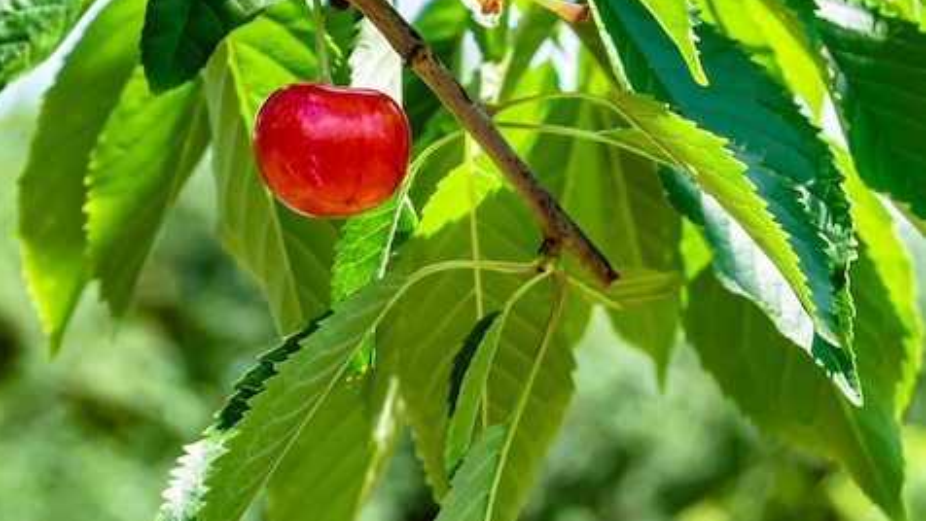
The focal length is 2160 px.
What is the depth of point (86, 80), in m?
0.381
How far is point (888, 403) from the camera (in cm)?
37.6
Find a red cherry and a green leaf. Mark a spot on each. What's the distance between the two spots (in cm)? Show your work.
Red cherry: pixel (331, 148), depth ≈ 28.2 cm
Green leaf: pixel (763, 156), depth ≈ 29.9 cm
Offset in the image plane ≈ 6.0 cm
Depth offset = 29.9 − 28.2 = 1.7 cm
Straight-line distance = √(offset in the image plane² + depth offset²) = √(6.0² + 1.7²) = 6.2 cm
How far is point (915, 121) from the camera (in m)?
0.323
